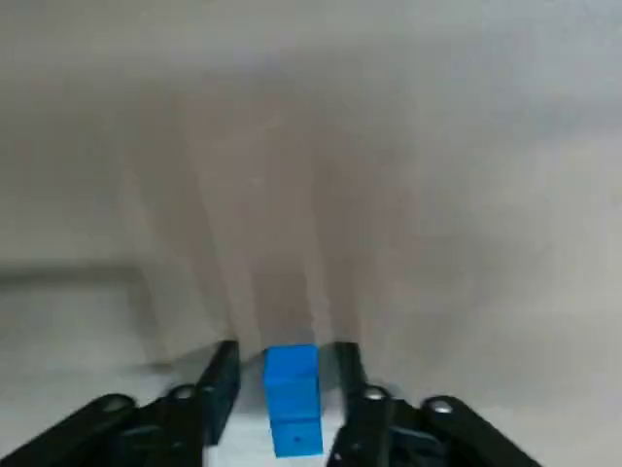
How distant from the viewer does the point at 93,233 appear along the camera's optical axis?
0.448ft

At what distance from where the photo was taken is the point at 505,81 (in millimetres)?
122

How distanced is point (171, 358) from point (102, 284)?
40mm

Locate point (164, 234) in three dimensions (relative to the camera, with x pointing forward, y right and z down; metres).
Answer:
(0.137, -0.054, -0.001)

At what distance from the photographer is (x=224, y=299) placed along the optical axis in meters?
0.145

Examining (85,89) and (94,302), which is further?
(94,302)

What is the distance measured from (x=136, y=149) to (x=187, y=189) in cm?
2.1

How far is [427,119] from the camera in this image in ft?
0.411

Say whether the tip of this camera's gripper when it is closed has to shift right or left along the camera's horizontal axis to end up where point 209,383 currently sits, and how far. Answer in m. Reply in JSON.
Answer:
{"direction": "left", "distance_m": 0.023}

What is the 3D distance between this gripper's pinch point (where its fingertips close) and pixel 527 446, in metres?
0.116

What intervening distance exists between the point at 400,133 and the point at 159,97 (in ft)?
0.264

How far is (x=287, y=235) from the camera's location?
0.137 meters

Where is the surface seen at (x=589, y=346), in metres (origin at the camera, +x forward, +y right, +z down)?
(0.154, 0.114, 0.045)

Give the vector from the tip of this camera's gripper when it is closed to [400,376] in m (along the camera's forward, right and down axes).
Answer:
(0.002, 0.045, 0.007)

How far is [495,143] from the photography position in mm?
128

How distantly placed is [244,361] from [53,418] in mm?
91

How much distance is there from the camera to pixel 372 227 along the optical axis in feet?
0.449

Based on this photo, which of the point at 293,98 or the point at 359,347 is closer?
the point at 293,98

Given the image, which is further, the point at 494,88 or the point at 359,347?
the point at 359,347

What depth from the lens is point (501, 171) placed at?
13.1 centimetres

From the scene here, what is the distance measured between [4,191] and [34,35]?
54 mm

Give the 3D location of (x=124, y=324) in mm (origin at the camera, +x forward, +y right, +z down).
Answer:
(149, -74, 34)

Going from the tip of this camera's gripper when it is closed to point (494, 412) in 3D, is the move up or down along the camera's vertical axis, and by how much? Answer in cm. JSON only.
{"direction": "down", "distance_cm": 2.5}

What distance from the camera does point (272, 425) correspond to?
137mm

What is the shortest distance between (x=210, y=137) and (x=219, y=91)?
15 millimetres
